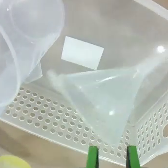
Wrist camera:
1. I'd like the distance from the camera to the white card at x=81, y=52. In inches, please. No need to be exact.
Roughly 9 inches from the viewpoint.
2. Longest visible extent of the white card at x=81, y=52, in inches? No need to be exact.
About 2 inches.
